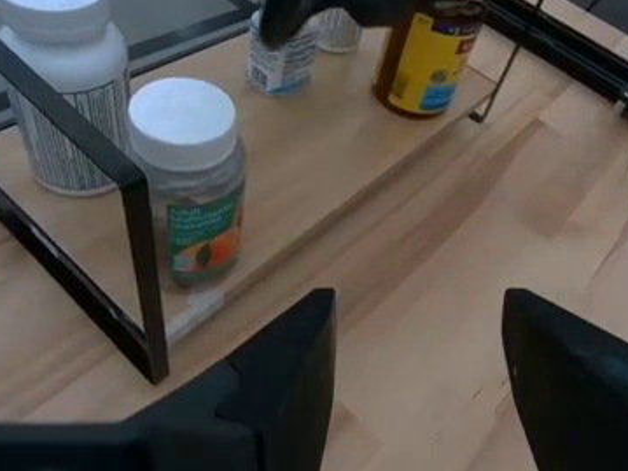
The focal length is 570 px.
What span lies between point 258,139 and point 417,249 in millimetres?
154

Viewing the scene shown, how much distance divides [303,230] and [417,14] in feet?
0.609

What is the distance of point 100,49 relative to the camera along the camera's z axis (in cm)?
31.5

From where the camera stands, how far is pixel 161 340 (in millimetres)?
325

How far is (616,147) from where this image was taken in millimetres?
596

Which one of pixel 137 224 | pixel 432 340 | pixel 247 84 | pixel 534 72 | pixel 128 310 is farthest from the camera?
pixel 534 72

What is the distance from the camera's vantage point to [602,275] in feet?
1.556

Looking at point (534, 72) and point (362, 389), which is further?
point (534, 72)

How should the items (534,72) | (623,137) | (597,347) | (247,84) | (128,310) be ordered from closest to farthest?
1. (597,347)
2. (128,310)
3. (247,84)
4. (623,137)
5. (534,72)

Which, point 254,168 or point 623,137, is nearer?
point 254,168

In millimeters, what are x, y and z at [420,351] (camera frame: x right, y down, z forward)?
(77, 82, 401)

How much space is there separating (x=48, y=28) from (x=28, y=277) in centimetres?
17.3

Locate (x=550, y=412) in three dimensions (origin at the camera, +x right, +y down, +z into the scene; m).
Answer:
(0.036, 0.027, 0.083)

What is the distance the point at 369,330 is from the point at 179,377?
0.431 ft

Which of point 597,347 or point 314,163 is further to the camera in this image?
point 314,163

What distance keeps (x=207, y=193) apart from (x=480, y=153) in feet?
1.133

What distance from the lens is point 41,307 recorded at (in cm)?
38.1

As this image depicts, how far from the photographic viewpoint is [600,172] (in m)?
0.564

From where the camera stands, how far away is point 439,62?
443 millimetres

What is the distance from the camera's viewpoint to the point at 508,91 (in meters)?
0.625

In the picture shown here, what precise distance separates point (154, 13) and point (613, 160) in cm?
206.9

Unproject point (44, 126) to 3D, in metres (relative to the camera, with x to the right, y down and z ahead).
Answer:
(-0.151, -0.062, 0.336)

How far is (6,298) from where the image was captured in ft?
1.250
